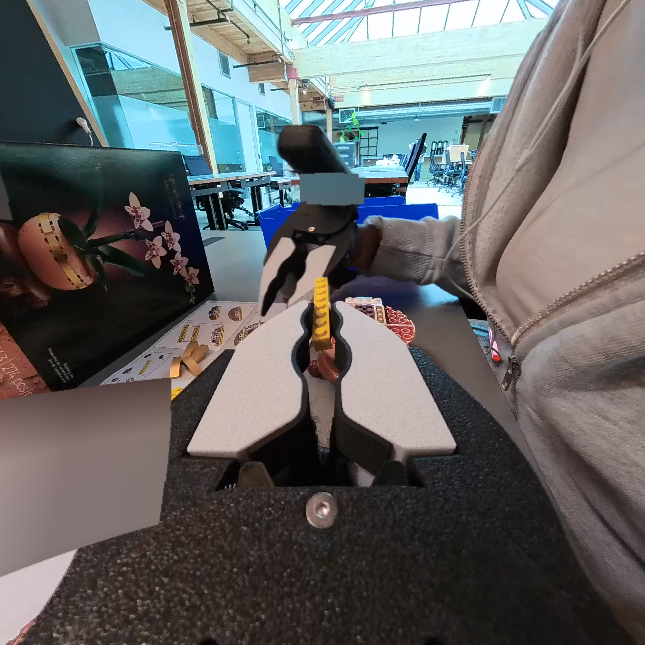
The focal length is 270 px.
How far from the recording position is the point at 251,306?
38.1cm

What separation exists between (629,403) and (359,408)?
13.6 centimetres

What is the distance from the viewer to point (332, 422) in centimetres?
18.9

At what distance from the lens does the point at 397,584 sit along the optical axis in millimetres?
41

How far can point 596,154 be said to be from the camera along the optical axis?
0.527ft

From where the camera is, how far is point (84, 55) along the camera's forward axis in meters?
3.791

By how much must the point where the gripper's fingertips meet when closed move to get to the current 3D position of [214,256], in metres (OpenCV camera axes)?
(-0.246, -0.141, 0.474)

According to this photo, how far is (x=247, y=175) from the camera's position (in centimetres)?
325.0

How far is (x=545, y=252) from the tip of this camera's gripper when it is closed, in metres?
0.160

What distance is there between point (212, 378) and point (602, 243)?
20.5 cm

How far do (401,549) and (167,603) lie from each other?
1.44 inches

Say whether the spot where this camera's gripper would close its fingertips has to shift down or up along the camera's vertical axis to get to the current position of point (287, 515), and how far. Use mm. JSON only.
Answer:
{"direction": "down", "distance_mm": 44}

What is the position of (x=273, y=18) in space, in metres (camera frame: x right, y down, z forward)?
(-0.881, -5.479, 4.879)

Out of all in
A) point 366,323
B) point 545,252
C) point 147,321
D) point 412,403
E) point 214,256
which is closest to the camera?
point 412,403

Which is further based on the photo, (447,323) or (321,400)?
(447,323)

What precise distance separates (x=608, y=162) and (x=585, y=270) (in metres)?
0.063

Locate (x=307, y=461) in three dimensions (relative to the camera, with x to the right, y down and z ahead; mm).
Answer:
(-10, 91, 177)

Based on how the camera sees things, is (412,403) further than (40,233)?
No

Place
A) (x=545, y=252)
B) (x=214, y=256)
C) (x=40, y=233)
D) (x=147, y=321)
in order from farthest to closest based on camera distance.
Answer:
(x=214, y=256) → (x=147, y=321) → (x=40, y=233) → (x=545, y=252)

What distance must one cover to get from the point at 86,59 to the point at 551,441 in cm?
629.6

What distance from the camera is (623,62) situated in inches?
5.97

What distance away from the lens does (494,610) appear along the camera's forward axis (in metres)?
0.039

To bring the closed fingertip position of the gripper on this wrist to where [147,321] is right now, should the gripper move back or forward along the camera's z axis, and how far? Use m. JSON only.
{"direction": "forward", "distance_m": 0.170}

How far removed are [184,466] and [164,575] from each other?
0.069 ft

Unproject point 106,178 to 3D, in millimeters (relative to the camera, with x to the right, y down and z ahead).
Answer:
(-202, -135, 253)

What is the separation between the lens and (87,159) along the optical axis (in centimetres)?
23.6
